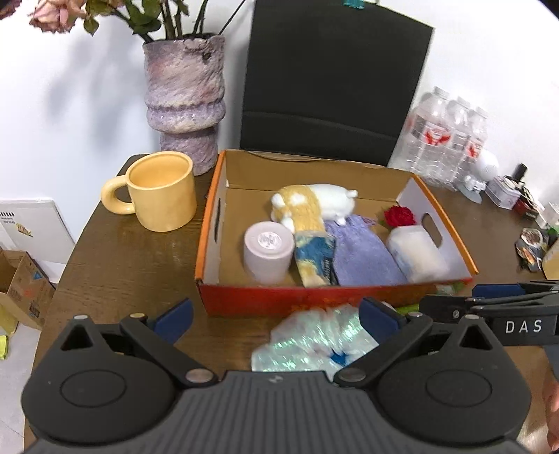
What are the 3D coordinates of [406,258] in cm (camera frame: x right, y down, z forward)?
(17.2, 3.0, 31.7)

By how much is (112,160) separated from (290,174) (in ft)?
1.37

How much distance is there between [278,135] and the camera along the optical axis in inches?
14.83

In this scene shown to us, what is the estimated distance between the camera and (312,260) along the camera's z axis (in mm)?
283

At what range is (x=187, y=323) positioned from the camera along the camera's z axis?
0.13 meters

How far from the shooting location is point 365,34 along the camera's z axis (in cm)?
25.7

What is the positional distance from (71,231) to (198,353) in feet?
2.41

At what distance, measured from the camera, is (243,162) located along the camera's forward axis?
378 millimetres

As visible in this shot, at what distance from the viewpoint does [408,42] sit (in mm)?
253

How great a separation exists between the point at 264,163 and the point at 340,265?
0.614 ft

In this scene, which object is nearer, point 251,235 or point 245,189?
point 251,235

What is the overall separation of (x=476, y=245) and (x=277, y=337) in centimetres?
43.9

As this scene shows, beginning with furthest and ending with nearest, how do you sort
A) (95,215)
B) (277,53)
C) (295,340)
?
(95,215) > (277,53) > (295,340)

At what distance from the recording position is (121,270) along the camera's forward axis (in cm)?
28.7

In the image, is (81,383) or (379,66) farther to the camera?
(379,66)

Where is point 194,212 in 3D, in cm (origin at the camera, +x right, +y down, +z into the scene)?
(-11.8, -3.4, 36.0)

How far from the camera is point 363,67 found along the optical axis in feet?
0.96

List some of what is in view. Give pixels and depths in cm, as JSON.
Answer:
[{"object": "worktop", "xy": [139, 272], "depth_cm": 28.9}, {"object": "crinkly plastic packet", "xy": [315, 342], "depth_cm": 20.4}, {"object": "box", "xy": [315, 297], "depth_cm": 23.5}]
